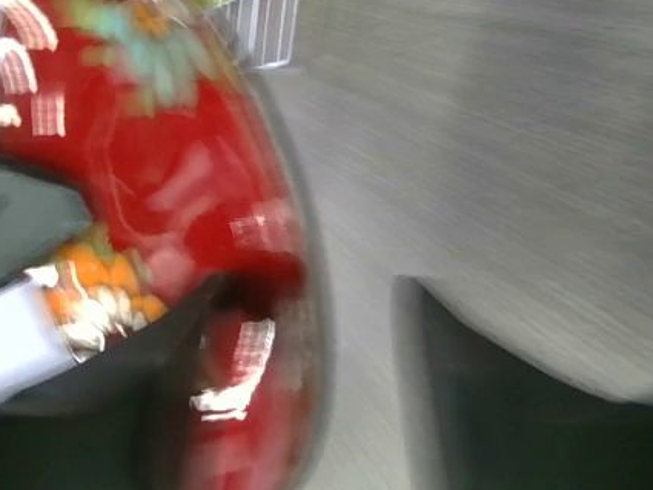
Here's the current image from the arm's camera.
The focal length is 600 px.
Out of point (529,206) and point (424,234), which one is the farther away? Answer: point (424,234)
For this image, determine the depth of point (615,329). I need it in metres. Answer: 0.214
Depth check: is point (69,6) in front of point (619,294) from the camera's point of view? Answer: yes
For point (566,354) and point (446,120), which is farther from the camera? Answer: point (446,120)
How far is point (424,234) to point (619,294) (metres)? Answer: 0.108
I need the actual distance from point (615,329) to point (529,206), not the on-screen one. I need it in metres. Answer: 0.061
Distance from point (446,120) to point (566,354) (metres)? Answer: 0.125
